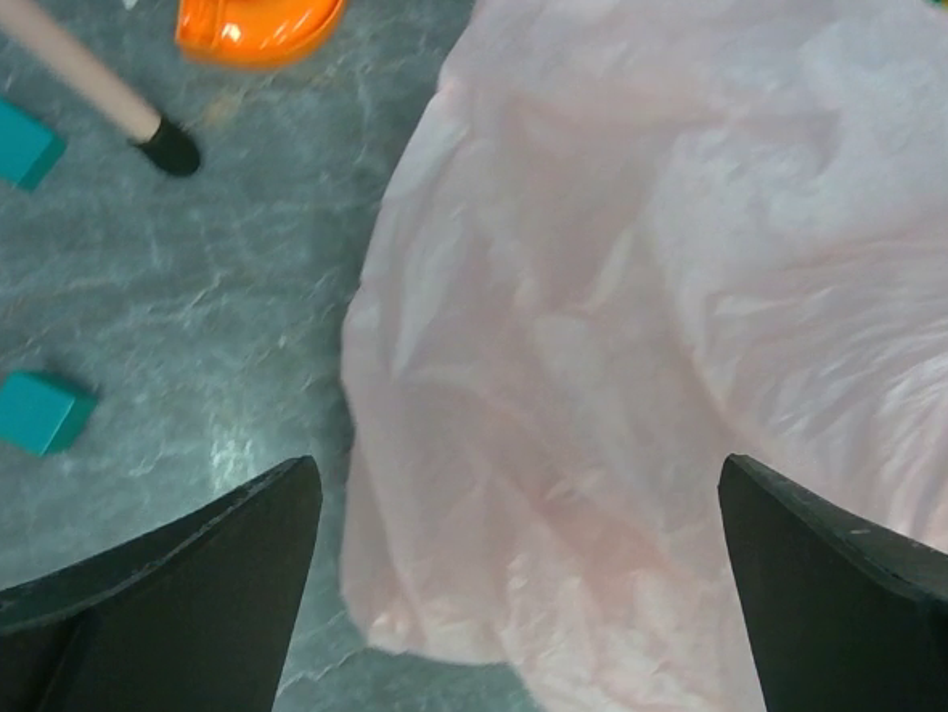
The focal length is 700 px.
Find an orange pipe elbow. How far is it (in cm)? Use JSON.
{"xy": [240, 32], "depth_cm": 28.9}
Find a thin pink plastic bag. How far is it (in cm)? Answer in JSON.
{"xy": [760, 216], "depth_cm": 24.0}
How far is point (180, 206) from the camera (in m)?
0.296
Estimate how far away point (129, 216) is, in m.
0.291
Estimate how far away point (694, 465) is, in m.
0.233
